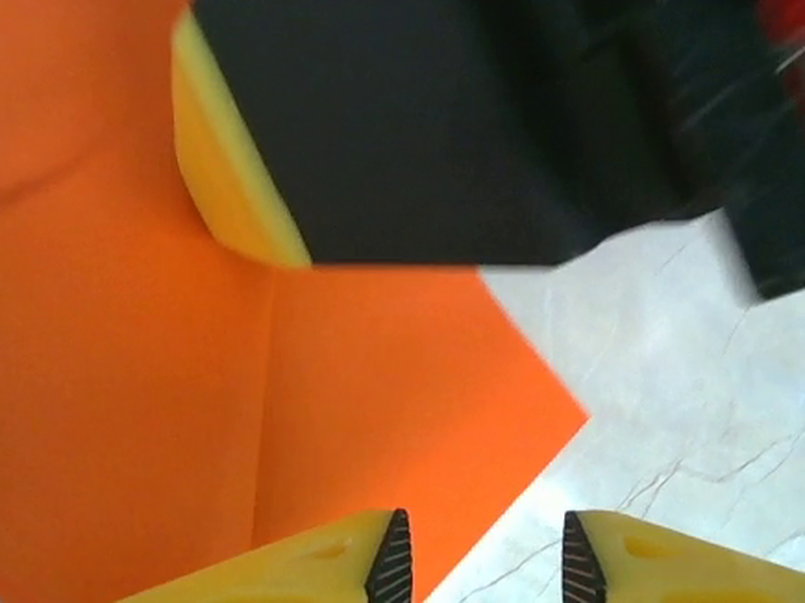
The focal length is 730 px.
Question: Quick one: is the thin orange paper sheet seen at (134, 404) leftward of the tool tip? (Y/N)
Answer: Y

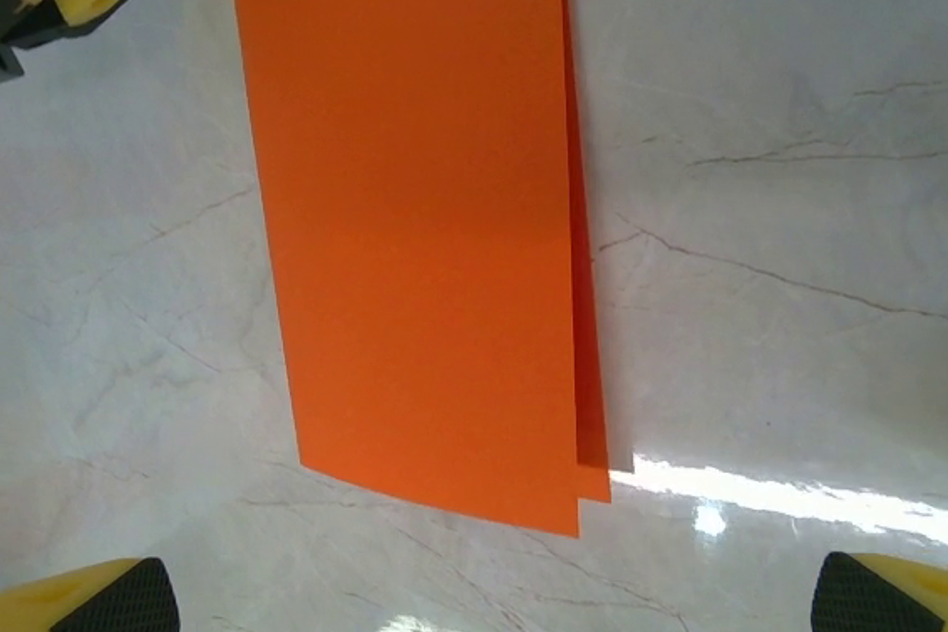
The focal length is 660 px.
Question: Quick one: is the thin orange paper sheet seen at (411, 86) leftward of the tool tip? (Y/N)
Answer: Y

